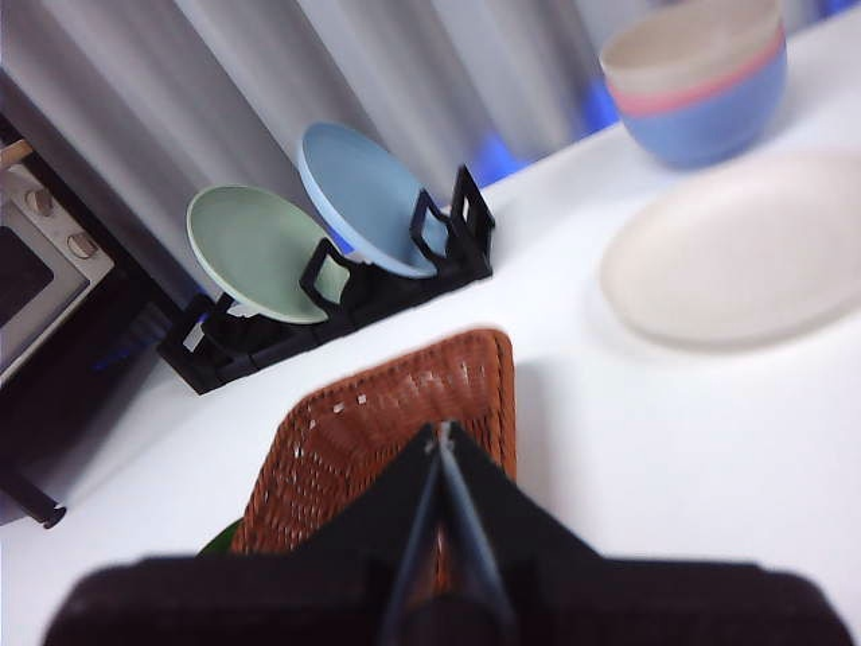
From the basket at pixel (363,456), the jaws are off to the right as seen in the photo.
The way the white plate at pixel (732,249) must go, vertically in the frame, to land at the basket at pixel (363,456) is down.
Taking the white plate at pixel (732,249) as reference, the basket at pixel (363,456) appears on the left side in the photo.
